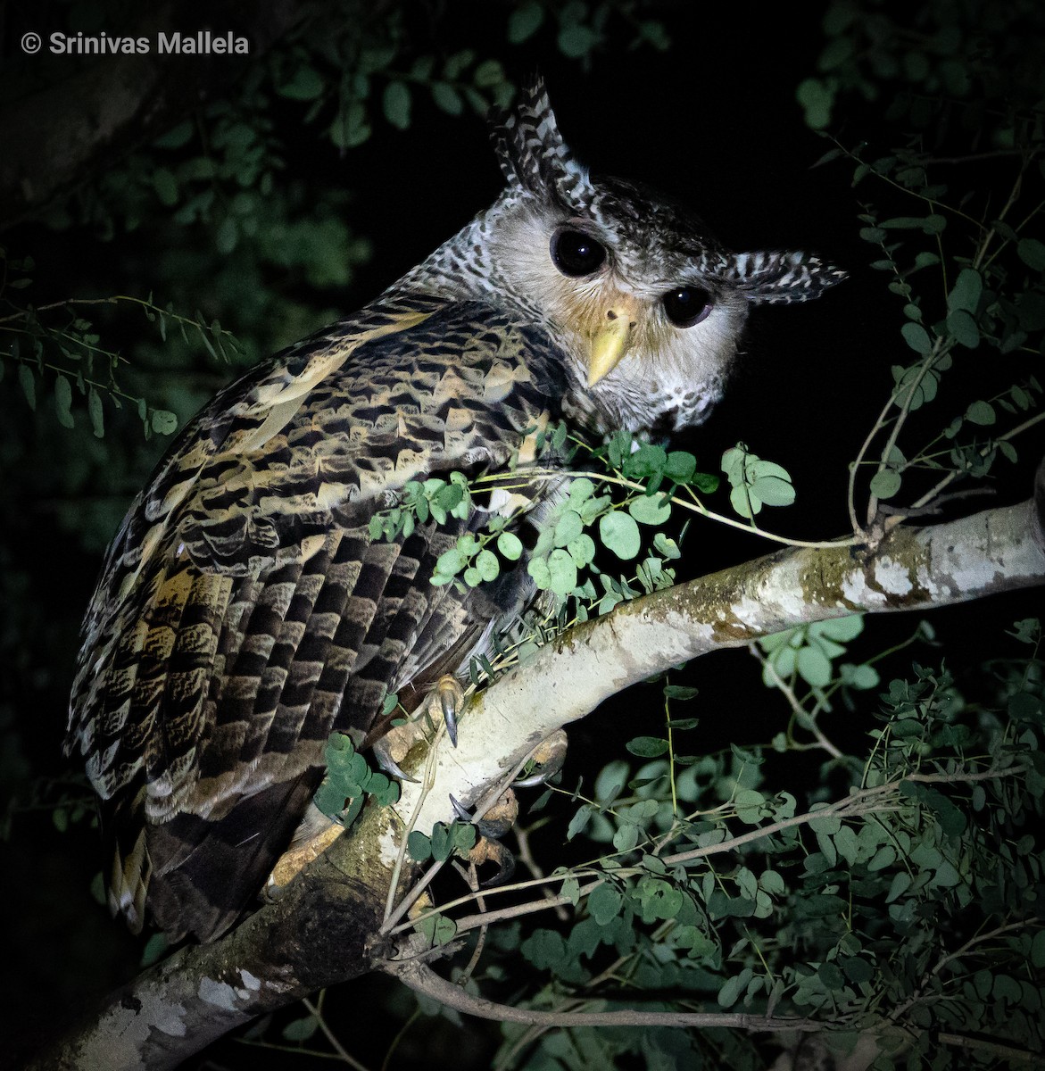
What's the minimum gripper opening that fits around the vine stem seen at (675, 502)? 0.4 centimetres
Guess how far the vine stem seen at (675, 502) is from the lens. 82.2 centimetres
